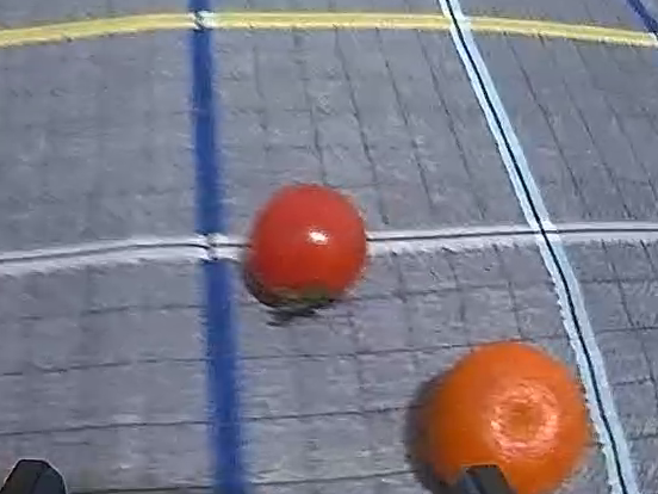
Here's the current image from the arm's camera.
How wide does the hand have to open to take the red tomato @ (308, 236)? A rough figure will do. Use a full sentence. Side to side, the width of the red tomato @ (308, 236) is about 3 centimeters.
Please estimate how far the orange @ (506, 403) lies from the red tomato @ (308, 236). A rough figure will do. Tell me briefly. Straight-line distance, the orange @ (506, 403) to the red tomato @ (308, 236): 6 centimeters.
